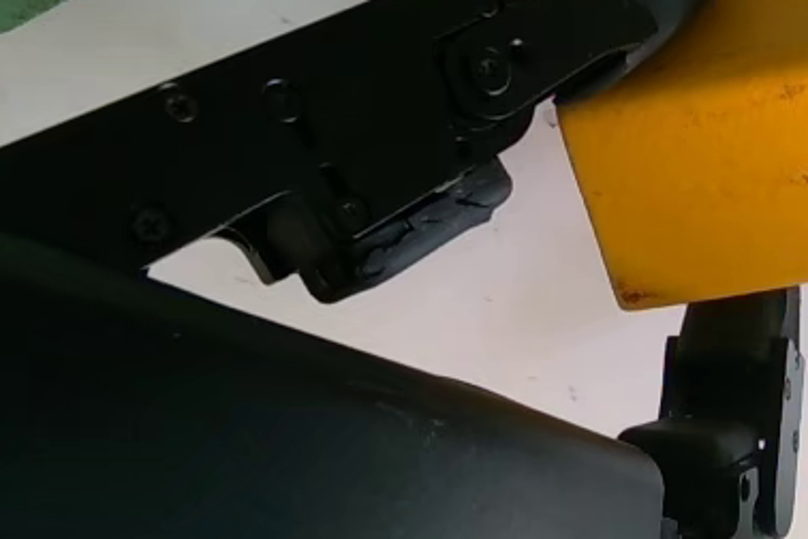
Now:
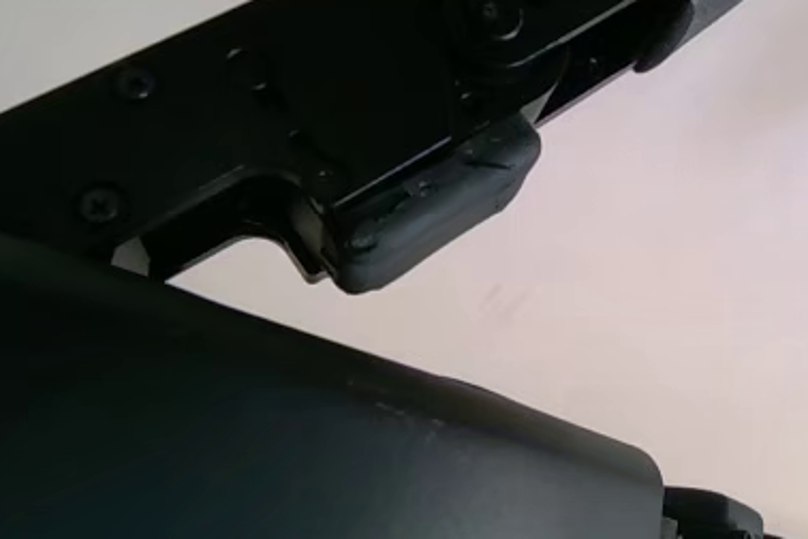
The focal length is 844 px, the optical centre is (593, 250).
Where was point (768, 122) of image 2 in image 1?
[554, 327]
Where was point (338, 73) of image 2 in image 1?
on the gripper
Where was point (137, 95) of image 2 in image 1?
on the gripper
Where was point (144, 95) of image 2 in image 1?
on the gripper
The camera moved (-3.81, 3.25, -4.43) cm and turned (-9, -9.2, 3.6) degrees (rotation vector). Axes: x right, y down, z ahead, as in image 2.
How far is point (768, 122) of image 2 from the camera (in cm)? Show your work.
Same point in image 1: (554, 327)
Lens distortion: small
With the camera's turn undone = (554, 327) rotated by (9, 9.2, -3.6) degrees = (691, 192)
Parallax in x = 691 - 768 = -77 px
Pixels from centre = 691 - 593 = 98 px
Depth = (focal length * move right - pixels from centre * move ahead) / parallax = (844 * (-3.81) - 98 * (-4.43)) / (-77) = (-3215.64 - (-434.14)) / (-77) = -2781.5 / (-77) = 36.1 cm
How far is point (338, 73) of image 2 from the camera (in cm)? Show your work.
Same point in image 1: it moves with the camera, so can't triangulate
Estimated depth: about 8.2 cm
